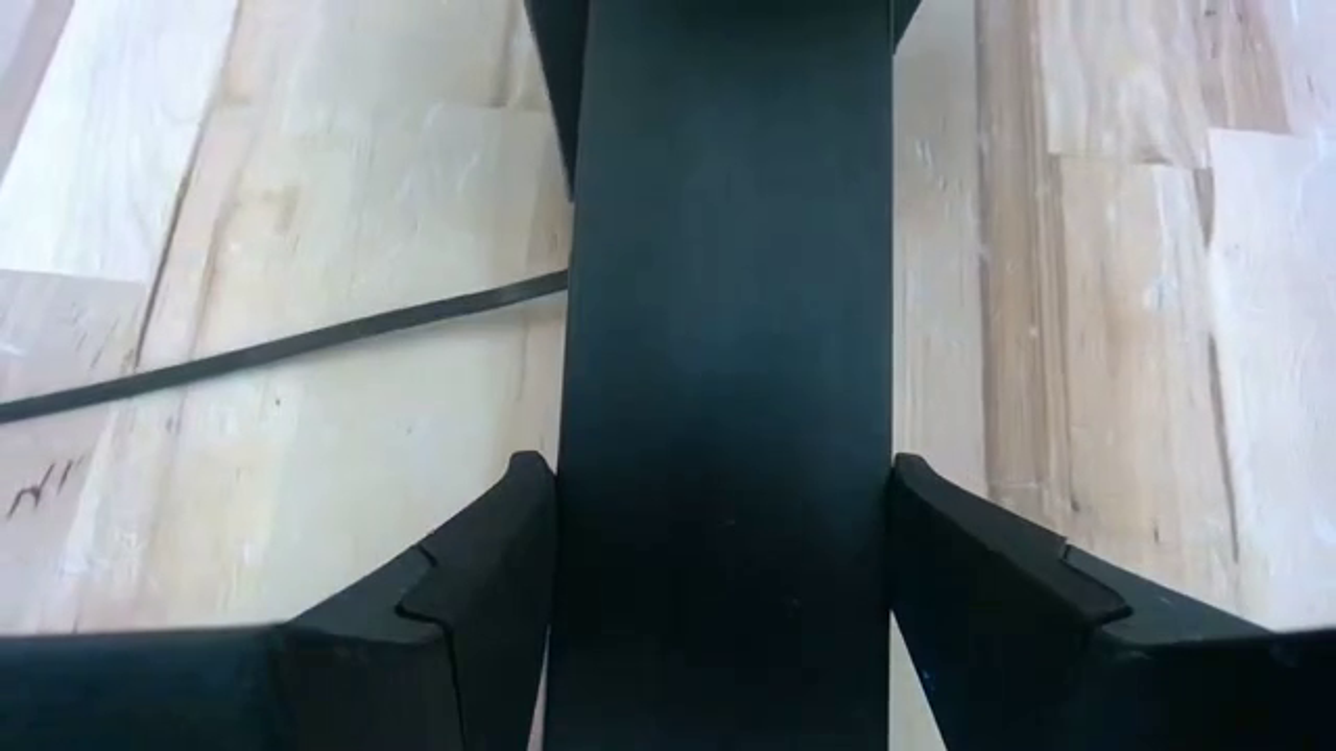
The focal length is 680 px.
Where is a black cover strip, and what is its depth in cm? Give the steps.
Location: (721, 626)
Endpoints: (566, 373), (890, 377)
Span in the image = sqrt((890 - 566)**2 + (377 - 373)**2) = 324 px
True span ~ 4.4 cm
Distance from the camera = focal length * true span / span in the image = 680 * 4.4 / 324 = 9.2 cm
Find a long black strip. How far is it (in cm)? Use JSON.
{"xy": [462, 305], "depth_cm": 16.1}
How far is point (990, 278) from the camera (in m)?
0.171
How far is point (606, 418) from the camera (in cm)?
9.2
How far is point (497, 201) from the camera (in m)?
0.170
